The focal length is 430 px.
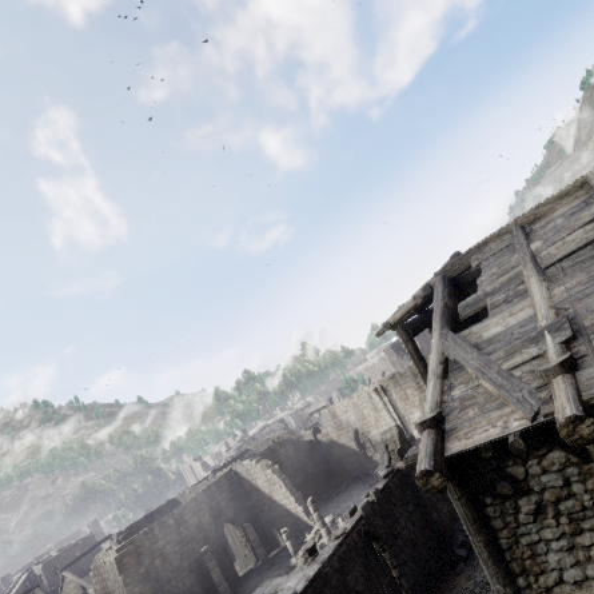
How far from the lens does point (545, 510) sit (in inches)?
263

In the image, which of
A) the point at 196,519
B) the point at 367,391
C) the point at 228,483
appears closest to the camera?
the point at 196,519

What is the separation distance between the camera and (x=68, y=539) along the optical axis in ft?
266

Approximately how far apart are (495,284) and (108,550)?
3059 centimetres

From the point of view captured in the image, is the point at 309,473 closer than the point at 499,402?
No

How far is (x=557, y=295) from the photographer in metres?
7.59

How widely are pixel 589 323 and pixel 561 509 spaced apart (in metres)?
3.02

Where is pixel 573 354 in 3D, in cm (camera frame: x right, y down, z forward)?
(441, 92, 639)

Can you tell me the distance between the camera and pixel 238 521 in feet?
112

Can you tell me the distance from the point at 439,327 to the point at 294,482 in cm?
3334

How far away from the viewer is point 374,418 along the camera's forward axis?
1490 inches

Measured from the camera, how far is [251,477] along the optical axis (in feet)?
114

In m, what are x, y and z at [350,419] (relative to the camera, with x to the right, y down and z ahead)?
(5.12, 11.40, 39.51)

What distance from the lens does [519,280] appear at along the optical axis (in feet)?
29.0

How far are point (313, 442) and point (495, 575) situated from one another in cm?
3671

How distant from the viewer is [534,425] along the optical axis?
6.07m

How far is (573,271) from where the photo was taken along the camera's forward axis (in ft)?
25.2

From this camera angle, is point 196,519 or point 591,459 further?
point 196,519

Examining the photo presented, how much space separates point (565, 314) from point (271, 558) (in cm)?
3252

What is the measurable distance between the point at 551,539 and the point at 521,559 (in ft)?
2.26

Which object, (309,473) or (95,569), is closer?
(95,569)

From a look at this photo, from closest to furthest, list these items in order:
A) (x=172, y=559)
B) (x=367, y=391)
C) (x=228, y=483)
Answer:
(x=172, y=559)
(x=228, y=483)
(x=367, y=391)

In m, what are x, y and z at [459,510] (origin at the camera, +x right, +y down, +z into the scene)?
(2.92, 3.81, 7.42)
